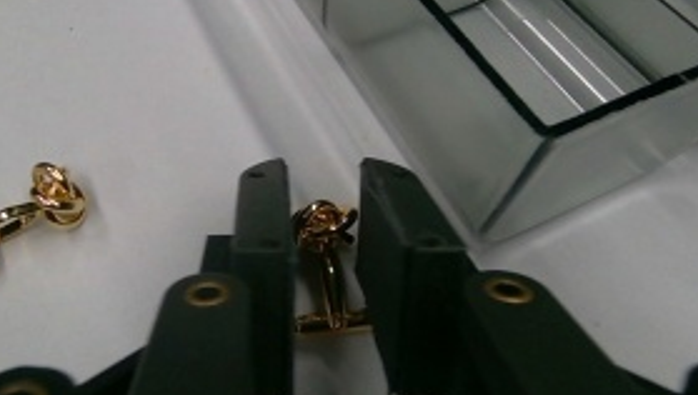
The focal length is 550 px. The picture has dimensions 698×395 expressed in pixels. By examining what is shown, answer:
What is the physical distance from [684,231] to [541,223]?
3.0 cm

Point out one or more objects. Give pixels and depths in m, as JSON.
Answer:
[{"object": "gold knot cufflink", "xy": [326, 243], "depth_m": 0.093}]

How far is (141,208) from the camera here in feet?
0.37

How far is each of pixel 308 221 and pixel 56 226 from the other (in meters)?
0.06

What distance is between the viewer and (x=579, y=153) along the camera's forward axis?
0.282 ft

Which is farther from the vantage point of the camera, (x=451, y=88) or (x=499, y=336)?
(x=451, y=88)

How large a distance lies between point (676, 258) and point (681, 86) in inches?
2.05

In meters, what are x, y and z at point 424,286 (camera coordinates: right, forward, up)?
(0.009, 0.071, -0.011)

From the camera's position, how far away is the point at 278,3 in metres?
0.15

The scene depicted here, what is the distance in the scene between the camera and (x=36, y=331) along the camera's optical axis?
9.8cm

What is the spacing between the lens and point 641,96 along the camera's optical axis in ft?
0.26

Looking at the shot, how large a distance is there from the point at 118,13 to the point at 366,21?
0.07 metres

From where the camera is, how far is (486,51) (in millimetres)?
143

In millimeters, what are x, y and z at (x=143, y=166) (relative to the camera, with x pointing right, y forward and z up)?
(-47, 118, 7)

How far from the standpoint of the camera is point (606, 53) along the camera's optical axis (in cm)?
14.1

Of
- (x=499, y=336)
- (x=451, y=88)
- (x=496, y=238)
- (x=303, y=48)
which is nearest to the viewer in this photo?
(x=499, y=336)

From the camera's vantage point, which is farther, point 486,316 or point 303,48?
point 303,48

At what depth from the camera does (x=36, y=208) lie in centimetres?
10.4
